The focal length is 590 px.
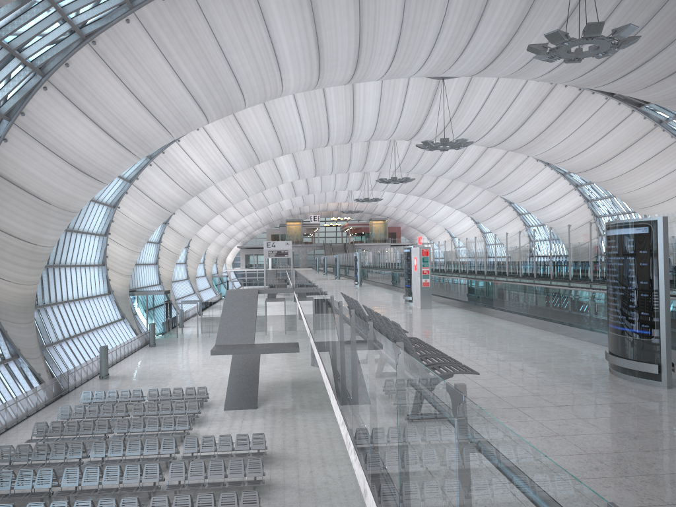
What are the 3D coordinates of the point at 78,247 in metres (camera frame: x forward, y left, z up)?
(38.32, 16.96, 0.41)

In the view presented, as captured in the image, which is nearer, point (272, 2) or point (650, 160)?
point (272, 2)

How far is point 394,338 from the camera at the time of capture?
241 inches

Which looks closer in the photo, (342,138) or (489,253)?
(489,253)

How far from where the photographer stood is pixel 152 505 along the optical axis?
13917 mm

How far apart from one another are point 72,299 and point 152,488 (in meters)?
24.9

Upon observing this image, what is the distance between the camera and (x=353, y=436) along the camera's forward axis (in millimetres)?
4692

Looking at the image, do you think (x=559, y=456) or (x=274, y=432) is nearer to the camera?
(x=559, y=456)

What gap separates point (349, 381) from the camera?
490 centimetres

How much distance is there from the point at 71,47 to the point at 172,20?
400 centimetres

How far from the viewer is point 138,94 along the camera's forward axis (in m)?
25.7

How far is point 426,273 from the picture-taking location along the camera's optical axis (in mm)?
17169

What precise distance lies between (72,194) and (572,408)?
1080 inches

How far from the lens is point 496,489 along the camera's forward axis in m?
1.50

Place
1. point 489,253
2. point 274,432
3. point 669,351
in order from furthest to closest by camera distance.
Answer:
point 274,432, point 489,253, point 669,351

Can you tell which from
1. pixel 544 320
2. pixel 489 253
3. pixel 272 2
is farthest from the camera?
pixel 272 2

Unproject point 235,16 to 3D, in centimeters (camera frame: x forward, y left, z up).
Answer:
(2422, 425, 979)

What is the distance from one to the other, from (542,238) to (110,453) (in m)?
14.5

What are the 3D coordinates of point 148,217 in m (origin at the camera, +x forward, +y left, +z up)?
(45.52, 14.76, 2.80)

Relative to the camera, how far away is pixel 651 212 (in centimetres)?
5143

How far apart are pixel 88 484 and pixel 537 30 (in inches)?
1046

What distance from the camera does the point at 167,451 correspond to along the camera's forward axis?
1854 cm

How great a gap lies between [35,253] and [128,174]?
13230 millimetres
